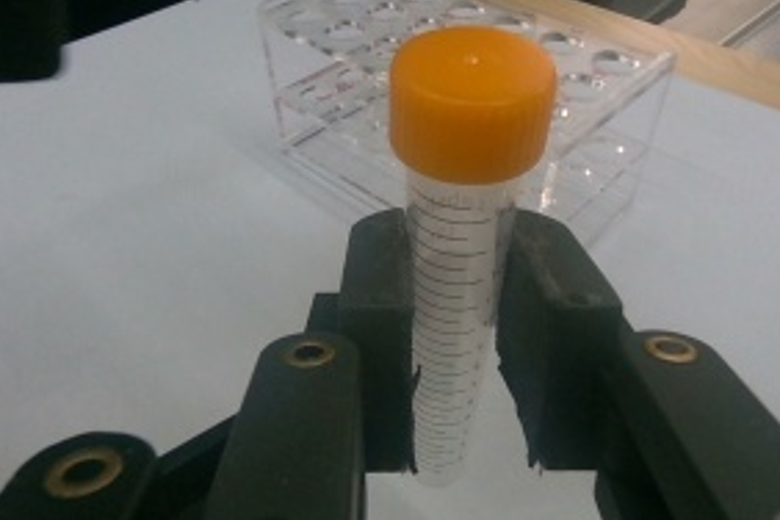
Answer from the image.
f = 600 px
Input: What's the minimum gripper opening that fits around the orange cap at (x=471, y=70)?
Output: 17 mm
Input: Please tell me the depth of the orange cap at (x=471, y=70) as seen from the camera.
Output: 64 mm
